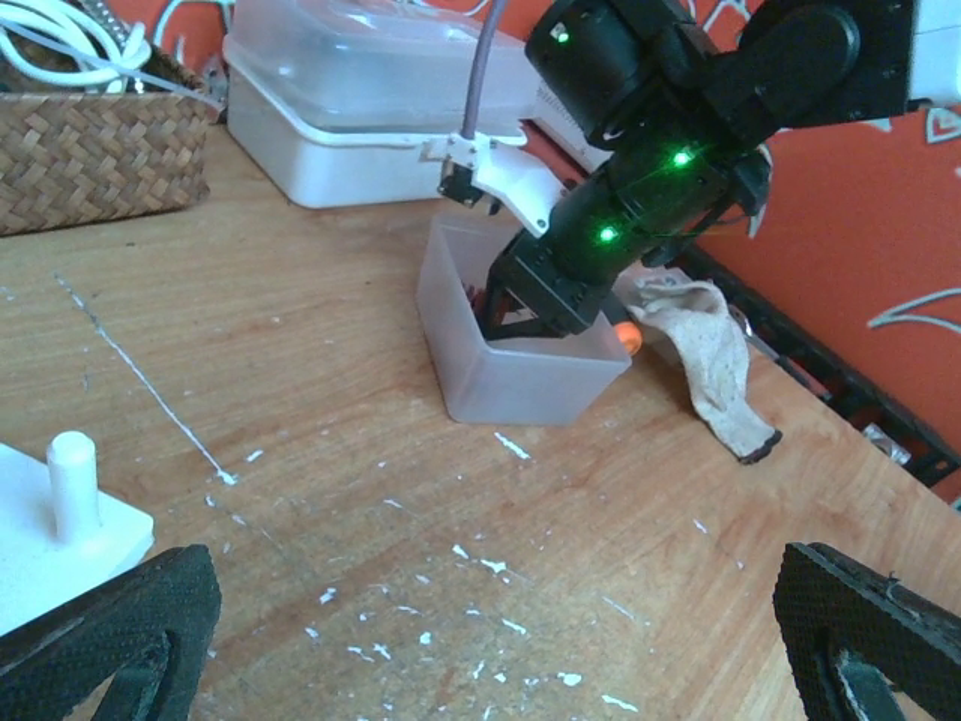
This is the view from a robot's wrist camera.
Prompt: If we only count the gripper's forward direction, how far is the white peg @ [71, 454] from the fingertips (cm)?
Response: 9.0 cm.

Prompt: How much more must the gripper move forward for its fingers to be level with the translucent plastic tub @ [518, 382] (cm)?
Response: 24.4 cm.

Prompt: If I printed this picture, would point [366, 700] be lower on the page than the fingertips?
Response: Yep.

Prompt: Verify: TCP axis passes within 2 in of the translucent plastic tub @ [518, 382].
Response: Nope.

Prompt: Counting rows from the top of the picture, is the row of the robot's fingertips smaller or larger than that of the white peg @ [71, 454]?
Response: Larger.

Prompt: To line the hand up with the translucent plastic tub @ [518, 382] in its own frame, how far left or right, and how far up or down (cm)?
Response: Right by 1.3 cm / down by 8.9 cm.

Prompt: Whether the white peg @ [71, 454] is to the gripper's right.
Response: Nope.

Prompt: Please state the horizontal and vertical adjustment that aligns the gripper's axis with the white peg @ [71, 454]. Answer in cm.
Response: Left by 14.3 cm / down by 3.9 cm.

